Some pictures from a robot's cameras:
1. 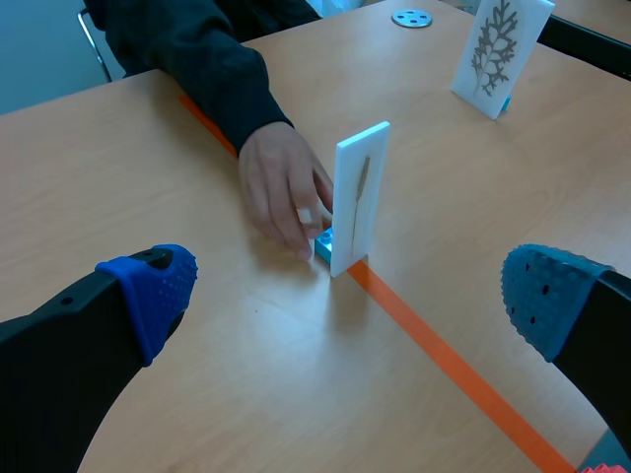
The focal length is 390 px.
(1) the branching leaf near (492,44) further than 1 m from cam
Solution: No
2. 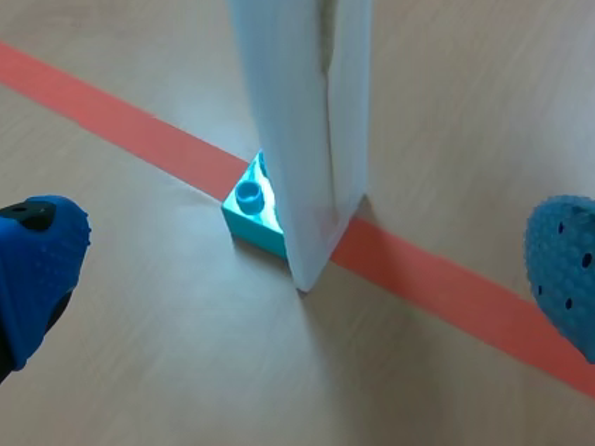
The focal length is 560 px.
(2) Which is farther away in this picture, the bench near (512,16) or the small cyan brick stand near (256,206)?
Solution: The bench
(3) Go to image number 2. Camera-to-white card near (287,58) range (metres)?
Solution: Approx. 0.104 m
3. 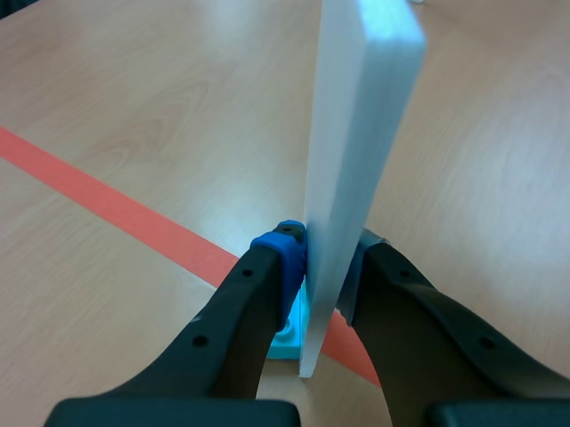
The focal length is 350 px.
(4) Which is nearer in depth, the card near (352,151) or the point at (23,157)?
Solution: The card near (352,151)
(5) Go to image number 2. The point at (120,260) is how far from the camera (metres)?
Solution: Approx. 0.196 m
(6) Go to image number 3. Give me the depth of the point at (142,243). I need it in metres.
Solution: Approx. 0.195 m
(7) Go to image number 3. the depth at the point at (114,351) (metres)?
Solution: Approx. 0.163 m
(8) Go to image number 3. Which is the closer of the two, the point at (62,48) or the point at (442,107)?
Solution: The point at (442,107)
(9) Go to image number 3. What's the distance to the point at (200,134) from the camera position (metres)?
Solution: Approx. 0.240 m
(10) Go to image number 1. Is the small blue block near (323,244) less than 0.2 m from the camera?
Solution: No
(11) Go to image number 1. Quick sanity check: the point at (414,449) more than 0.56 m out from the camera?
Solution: No
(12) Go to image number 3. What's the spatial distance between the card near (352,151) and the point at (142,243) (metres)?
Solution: Approx. 0.167 m
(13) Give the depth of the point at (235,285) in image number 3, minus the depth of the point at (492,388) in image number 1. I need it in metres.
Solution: -0.211 m
